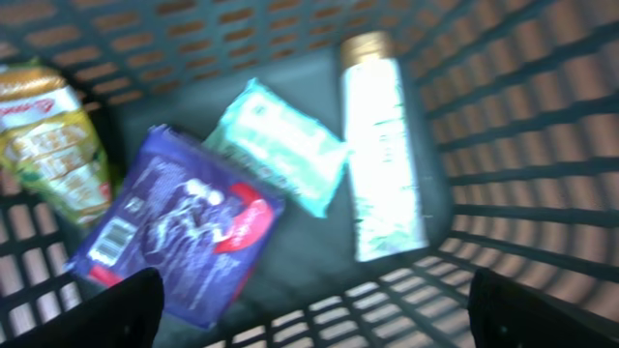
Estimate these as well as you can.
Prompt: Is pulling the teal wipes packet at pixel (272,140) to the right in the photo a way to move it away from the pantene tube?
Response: no

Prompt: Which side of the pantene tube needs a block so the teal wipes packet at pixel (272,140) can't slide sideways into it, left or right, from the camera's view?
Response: left

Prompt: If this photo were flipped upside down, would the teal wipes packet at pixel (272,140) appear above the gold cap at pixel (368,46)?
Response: yes

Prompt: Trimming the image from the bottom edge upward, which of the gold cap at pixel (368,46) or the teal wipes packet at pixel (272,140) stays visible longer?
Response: the gold cap

